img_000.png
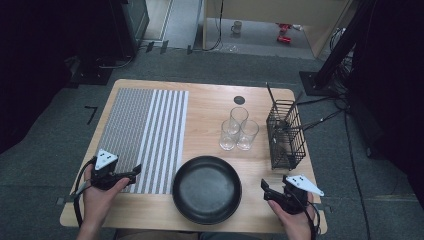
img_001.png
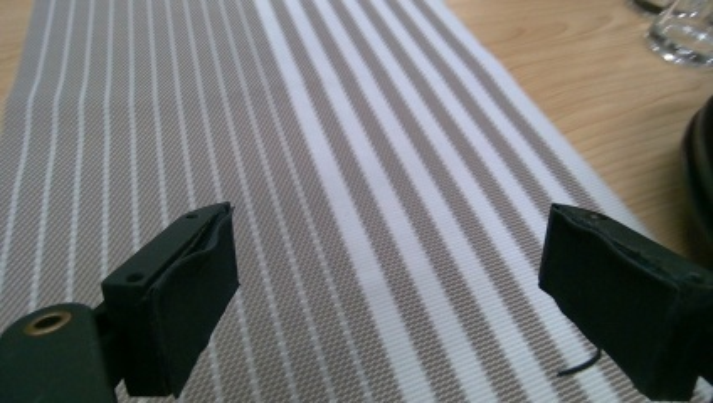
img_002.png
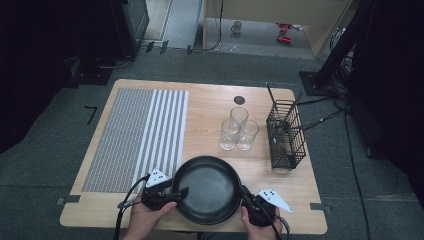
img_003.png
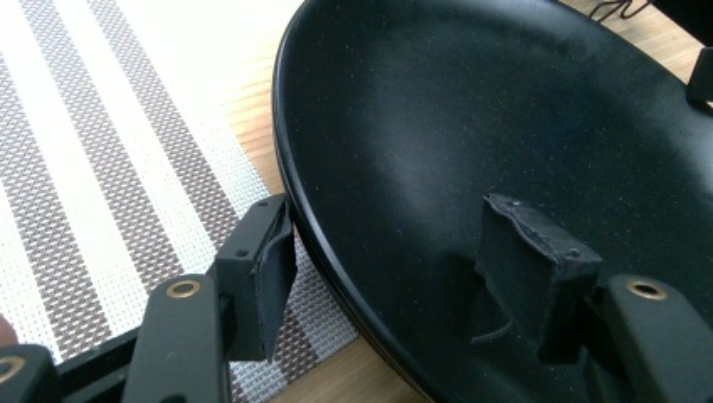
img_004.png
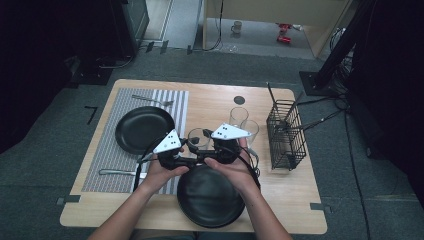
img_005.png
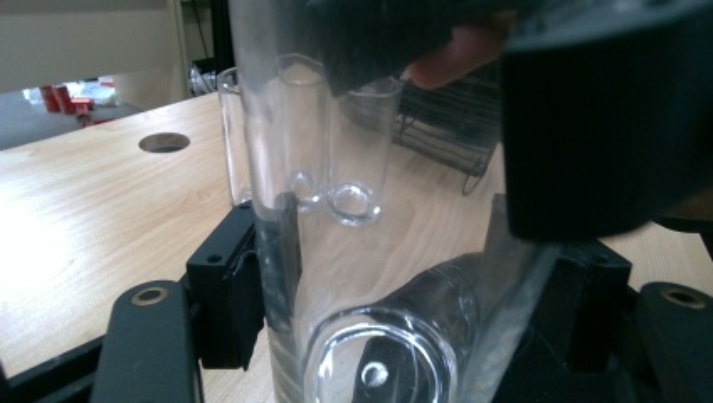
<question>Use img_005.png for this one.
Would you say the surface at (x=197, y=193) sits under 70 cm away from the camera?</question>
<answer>Yes</answer>
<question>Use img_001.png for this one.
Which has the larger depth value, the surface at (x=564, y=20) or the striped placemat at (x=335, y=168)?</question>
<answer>The surface at (x=564, y=20)</answer>
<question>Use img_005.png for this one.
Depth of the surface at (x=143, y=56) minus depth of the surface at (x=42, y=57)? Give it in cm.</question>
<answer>30.0 cm</answer>
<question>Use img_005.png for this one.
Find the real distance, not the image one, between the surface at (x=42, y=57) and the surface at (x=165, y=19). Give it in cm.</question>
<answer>50.2 cm</answer>
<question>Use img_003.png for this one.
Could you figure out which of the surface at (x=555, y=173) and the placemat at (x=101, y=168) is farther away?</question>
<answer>The surface at (x=555, y=173)</answer>
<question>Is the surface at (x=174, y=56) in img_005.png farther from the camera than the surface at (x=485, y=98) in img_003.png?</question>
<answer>Yes</answer>
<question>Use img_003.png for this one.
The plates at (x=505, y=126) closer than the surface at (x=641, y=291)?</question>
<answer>No</answer>
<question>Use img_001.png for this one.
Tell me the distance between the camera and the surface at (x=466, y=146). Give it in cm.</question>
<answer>20.9 cm</answer>
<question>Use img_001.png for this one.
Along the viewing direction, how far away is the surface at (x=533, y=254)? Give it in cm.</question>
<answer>17.2 cm</answer>
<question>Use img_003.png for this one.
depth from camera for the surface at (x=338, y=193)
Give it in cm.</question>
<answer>9.3 cm</answer>
